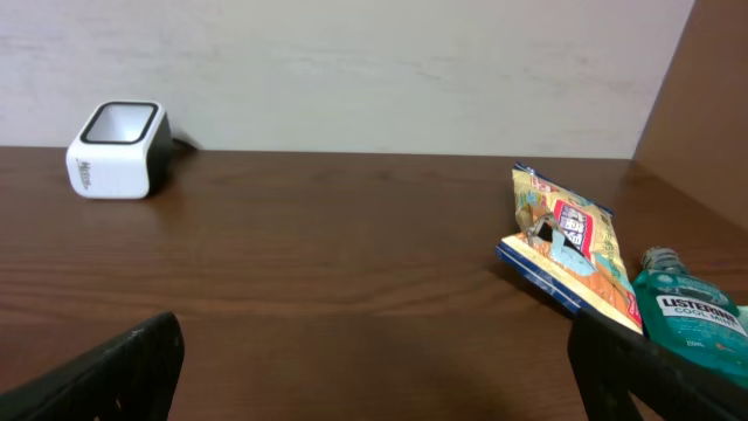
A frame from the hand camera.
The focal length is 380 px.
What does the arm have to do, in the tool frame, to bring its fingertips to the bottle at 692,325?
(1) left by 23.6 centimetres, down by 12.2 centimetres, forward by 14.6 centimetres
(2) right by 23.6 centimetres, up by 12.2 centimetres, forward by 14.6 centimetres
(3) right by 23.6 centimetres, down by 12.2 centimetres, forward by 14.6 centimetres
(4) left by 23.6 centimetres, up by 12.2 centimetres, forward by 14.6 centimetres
(3) right by 23.6 centimetres, down by 12.2 centimetres, forward by 14.6 centimetres
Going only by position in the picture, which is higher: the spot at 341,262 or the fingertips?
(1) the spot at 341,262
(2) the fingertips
(1) the spot at 341,262
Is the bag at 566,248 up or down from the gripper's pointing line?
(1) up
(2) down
(2) down
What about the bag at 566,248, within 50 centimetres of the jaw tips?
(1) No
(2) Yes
(2) Yes
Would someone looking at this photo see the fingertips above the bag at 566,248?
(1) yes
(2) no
(2) no
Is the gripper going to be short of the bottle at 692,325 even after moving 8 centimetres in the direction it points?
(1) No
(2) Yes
(2) Yes
